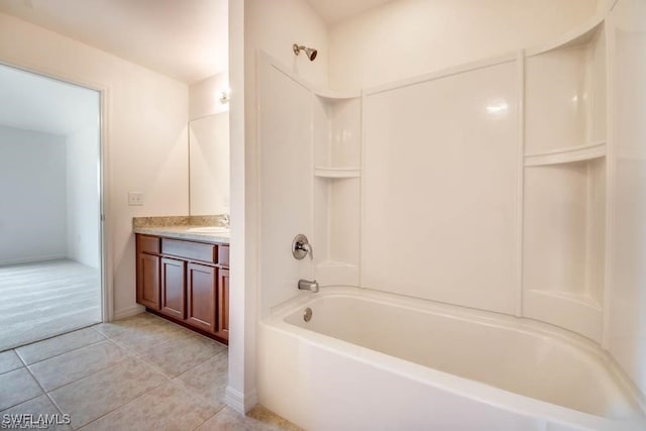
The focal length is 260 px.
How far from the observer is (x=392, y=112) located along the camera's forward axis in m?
1.76

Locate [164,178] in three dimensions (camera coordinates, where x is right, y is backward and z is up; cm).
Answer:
(-162, -271, 38)

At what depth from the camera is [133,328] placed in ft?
7.29

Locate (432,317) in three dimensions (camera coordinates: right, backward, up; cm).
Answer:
(66, -160, -62)

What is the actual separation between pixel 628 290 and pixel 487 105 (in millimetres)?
1043

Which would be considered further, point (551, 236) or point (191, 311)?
point (191, 311)

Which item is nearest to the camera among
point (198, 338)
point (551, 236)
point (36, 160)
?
point (551, 236)

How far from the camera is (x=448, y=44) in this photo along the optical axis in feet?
5.37

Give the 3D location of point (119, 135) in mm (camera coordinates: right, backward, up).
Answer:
(-1823, -2373, 715)

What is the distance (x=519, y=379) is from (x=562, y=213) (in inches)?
33.5

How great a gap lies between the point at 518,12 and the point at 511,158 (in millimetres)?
803

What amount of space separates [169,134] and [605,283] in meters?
3.41

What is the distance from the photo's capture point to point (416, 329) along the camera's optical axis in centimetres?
164

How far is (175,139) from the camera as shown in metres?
2.79

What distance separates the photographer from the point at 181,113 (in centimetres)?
283

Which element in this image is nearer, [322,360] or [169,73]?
[322,360]

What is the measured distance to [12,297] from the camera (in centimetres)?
285

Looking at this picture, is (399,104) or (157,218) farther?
(157,218)

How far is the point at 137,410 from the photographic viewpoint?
1.32 m

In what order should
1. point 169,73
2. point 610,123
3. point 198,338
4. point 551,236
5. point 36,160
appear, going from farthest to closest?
point 36,160 → point 169,73 → point 198,338 → point 551,236 → point 610,123

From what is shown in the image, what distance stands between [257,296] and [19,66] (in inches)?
93.5

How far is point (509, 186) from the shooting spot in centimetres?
143

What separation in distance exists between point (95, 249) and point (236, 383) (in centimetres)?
435
